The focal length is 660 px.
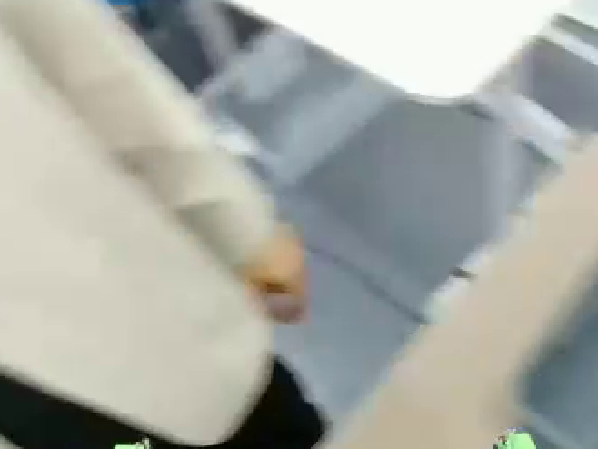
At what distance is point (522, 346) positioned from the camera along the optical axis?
0.548 meters

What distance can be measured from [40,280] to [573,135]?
1.548m

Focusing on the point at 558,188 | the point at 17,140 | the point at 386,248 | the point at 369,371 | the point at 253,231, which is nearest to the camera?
the point at 17,140

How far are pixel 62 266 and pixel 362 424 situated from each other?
280 millimetres

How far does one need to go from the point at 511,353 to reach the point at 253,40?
1553 mm

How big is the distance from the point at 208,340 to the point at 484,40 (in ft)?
1.505

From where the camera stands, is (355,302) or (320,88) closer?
(355,302)

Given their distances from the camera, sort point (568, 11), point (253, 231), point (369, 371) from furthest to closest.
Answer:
point (568, 11)
point (369, 371)
point (253, 231)

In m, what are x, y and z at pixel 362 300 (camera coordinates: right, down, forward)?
(0.151, 0.182, 1.569)

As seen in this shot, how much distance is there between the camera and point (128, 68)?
0.528m

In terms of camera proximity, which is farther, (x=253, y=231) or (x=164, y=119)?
(x=253, y=231)

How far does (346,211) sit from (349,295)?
0.238 metres

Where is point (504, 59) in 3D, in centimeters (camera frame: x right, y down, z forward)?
(23.1, -19.2, 71.7)

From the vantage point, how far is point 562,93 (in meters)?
1.743

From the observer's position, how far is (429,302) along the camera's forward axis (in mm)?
1524

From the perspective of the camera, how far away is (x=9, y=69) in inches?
16.02

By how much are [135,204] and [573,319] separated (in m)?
0.349

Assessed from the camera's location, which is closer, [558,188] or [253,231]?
[558,188]

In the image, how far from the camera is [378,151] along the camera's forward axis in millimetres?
1778

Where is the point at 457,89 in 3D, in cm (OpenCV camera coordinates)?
(17.2, -15.0, 70.7)

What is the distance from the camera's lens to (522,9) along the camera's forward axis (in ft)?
2.452

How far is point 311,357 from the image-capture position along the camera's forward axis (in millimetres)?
1525

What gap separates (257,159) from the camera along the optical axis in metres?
1.734
